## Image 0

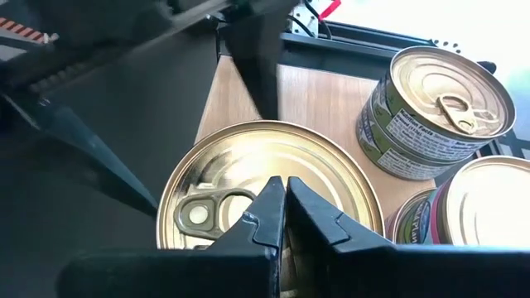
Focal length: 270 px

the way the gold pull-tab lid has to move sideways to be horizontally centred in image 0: left.
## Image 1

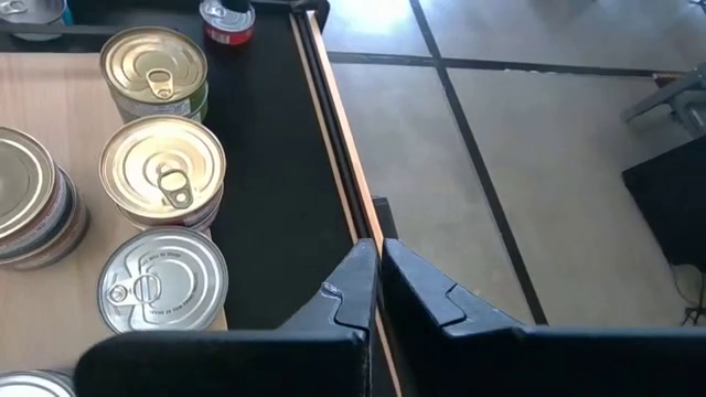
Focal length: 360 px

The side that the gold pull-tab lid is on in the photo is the left.
